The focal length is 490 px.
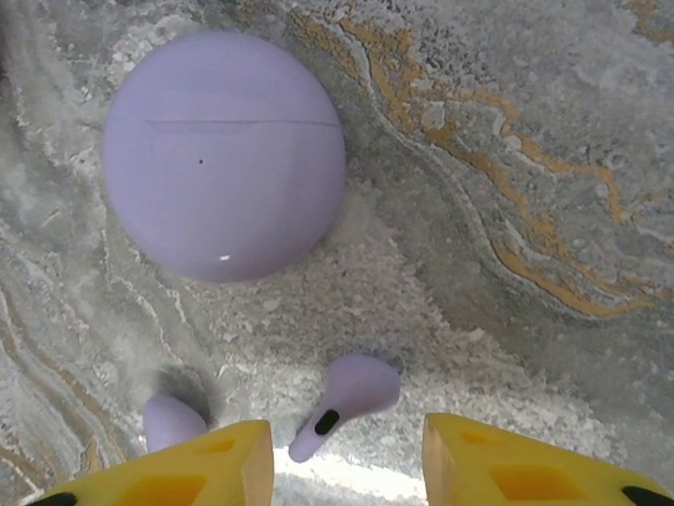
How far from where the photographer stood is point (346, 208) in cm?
10.7

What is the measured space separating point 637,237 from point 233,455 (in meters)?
0.088

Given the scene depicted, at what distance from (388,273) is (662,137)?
61 millimetres

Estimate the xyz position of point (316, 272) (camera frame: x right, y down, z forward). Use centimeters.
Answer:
(-0.5, 0.4, 11.0)

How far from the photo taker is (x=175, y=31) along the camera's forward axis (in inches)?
4.22

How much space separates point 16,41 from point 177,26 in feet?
0.134

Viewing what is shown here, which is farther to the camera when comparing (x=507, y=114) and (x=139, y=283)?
(x=139, y=283)

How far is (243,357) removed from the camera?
0.117 m

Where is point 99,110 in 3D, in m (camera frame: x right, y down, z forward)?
(-0.055, -0.033, 0.113)

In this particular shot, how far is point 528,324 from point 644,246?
0.092 feet

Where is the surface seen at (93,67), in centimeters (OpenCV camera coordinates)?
(-5.6, -4.3, 11.2)

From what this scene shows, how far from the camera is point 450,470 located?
73 millimetres

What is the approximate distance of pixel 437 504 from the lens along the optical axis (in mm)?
82

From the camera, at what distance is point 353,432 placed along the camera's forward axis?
0.115 m

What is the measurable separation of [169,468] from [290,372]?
0.046 meters

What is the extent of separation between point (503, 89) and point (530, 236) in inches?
1.21

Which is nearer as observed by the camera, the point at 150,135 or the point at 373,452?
the point at 150,135

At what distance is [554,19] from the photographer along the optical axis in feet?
0.309

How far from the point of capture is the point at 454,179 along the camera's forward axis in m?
0.102

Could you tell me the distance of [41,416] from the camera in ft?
0.425
